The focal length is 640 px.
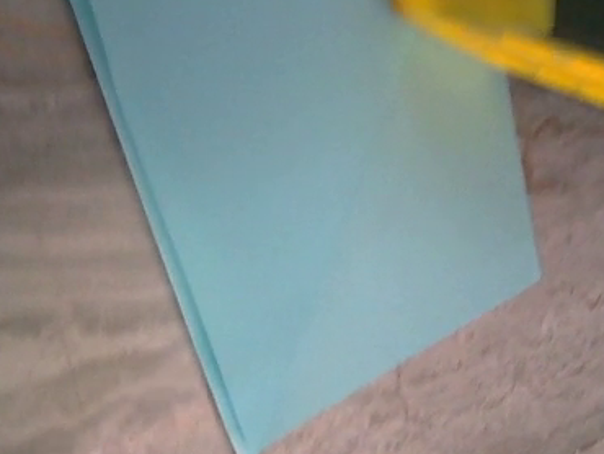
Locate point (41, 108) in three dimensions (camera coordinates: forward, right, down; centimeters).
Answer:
(10.7, -4.2, -1.9)

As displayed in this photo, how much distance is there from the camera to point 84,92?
4.35 inches

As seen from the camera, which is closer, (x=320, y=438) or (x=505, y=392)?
(x=320, y=438)

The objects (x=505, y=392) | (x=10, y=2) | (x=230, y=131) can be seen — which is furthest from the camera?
(x=505, y=392)

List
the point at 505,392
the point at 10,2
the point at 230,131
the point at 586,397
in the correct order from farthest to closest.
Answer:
the point at 586,397 → the point at 505,392 → the point at 230,131 → the point at 10,2

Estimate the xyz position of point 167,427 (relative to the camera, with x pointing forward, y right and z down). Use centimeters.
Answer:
(12.2, -2.6, 3.9)

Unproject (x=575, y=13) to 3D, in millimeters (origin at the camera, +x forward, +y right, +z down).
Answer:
(107, 46, -36)

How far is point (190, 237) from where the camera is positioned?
122mm

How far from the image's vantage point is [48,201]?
0.356 ft

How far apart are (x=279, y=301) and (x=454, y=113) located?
6.3cm

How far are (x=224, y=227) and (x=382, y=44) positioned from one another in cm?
5.4

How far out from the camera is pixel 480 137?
0.523ft

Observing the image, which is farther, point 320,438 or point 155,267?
point 320,438

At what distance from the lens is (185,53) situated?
0.119 m

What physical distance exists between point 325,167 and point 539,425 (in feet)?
0.349

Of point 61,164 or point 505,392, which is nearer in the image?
point 61,164

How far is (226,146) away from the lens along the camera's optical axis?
124 mm

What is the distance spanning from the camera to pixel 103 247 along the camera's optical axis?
11.4cm

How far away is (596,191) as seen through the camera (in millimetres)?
186

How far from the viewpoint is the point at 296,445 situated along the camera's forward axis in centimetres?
13.8

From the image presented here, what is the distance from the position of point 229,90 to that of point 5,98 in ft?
0.127
